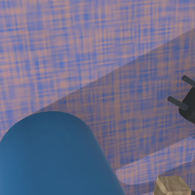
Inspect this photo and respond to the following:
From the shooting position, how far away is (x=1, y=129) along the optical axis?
0.276m

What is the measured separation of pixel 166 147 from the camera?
0.322 metres

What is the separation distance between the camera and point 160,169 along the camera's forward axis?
0.330 meters

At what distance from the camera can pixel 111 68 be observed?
11.00 inches

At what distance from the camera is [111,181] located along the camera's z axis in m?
0.221

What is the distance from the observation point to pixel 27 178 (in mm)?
216

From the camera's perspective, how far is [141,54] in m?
0.281

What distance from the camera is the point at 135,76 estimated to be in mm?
287

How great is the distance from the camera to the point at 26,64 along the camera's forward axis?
26.1 cm
